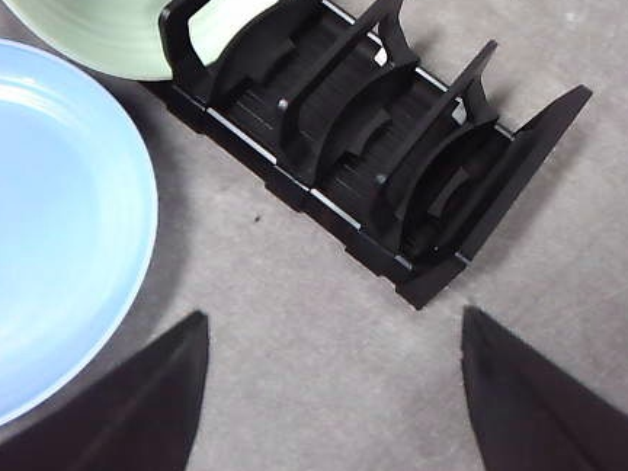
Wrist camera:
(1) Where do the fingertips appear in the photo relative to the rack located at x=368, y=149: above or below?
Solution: below
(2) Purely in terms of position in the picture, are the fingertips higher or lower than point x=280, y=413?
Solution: higher
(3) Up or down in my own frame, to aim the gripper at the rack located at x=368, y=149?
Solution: down
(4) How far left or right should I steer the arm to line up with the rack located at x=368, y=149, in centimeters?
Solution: right by 1.9 cm
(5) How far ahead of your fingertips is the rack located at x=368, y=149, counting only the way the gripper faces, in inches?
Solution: approx. 9.6 in
